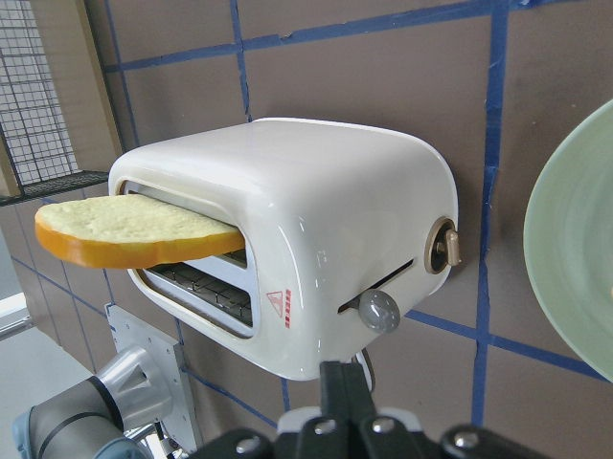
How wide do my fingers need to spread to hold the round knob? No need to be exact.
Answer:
The round knob is roughly 22 millimeters across.
